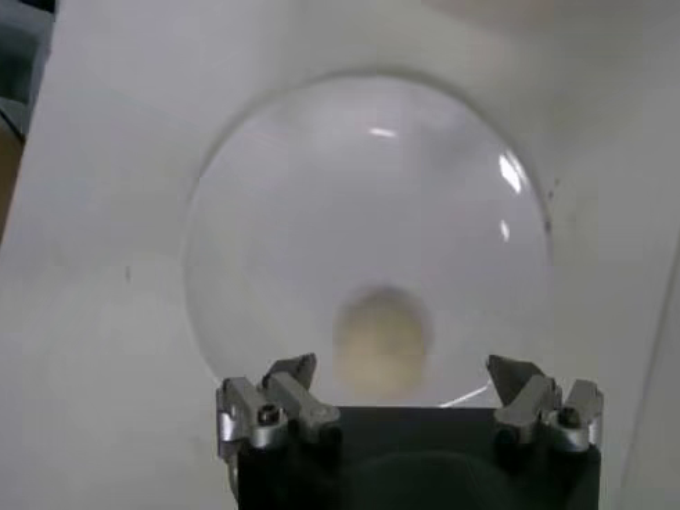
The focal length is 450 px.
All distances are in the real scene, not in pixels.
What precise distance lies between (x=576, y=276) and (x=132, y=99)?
418mm

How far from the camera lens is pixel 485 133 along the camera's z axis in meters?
0.379

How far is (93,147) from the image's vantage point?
1.239ft

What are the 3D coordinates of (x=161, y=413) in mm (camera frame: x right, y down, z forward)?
(-147, 132, 390)

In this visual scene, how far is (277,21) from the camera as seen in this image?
1.254 ft

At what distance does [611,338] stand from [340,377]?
0.871ft

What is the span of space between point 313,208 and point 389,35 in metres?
0.164

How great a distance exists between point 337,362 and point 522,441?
263mm

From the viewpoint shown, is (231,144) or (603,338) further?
(603,338)

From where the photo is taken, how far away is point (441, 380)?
404mm

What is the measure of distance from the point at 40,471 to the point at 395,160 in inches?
15.15

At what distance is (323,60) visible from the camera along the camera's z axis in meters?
0.386

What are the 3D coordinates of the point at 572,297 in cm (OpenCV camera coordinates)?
(22.2, 4.0, 41.2)

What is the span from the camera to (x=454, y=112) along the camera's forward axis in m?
0.378

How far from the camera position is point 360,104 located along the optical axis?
0.376 metres

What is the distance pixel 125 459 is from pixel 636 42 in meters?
0.589

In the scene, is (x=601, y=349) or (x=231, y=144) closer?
(x=231, y=144)

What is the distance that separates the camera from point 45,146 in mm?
376

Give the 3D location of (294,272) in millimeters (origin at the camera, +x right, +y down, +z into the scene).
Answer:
(-38, 15, 389)

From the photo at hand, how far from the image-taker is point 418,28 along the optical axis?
0.390 m
